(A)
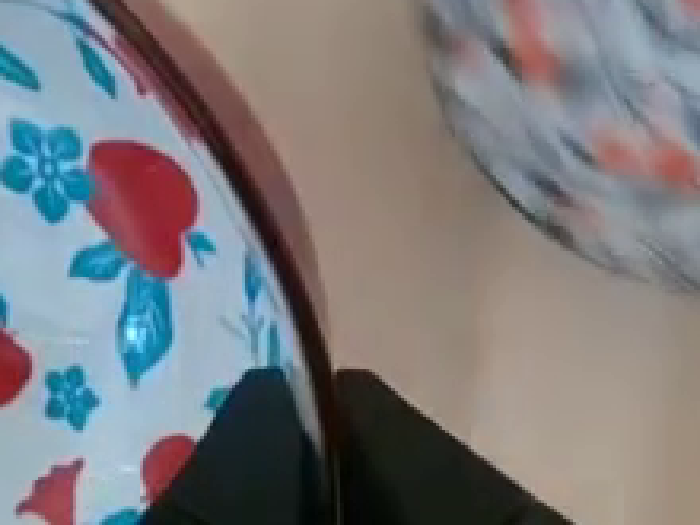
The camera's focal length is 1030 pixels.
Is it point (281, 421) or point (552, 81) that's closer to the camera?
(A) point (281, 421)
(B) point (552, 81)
(A)

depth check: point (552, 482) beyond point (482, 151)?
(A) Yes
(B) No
(A)

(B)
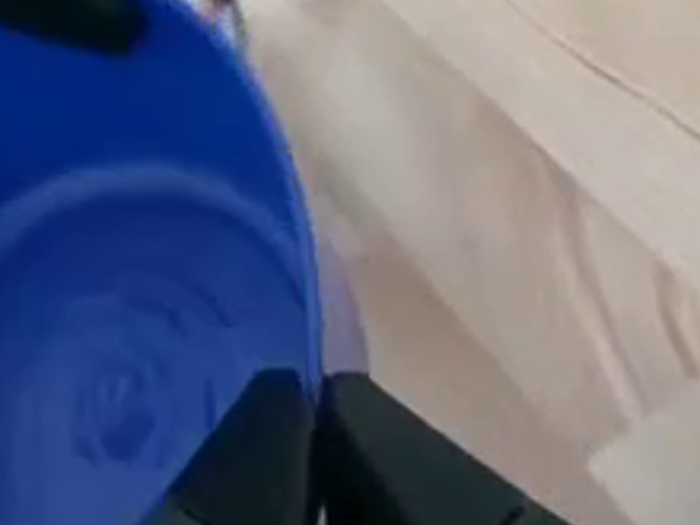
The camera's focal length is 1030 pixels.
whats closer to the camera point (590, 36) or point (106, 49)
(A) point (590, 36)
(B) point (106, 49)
(B)

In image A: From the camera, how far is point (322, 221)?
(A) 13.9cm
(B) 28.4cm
(B)

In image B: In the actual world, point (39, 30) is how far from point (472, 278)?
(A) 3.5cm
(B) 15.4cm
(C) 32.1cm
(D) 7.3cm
(B)

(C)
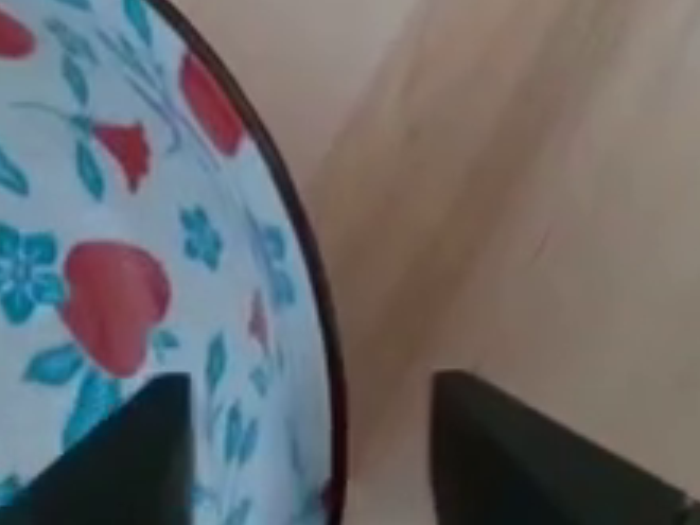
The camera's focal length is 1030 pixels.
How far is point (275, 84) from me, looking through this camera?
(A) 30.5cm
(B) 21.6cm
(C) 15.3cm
(C)

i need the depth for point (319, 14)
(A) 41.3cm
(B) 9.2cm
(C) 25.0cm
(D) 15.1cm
(D)

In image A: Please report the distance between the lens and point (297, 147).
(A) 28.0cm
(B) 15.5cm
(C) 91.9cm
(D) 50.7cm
(A)

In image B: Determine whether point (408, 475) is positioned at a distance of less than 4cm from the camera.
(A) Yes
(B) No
(B)

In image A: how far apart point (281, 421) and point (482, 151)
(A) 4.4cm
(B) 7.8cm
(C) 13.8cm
(C)

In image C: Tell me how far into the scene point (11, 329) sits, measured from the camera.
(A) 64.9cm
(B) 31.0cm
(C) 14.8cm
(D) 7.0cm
(C)

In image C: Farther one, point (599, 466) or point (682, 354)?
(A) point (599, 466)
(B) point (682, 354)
(B)

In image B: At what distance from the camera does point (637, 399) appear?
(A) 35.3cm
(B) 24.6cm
(B)

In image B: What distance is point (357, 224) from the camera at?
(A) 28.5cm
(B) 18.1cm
(A)

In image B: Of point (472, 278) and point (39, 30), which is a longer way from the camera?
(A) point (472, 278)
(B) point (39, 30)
(A)

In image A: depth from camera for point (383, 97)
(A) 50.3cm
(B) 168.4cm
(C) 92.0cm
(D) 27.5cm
(D)

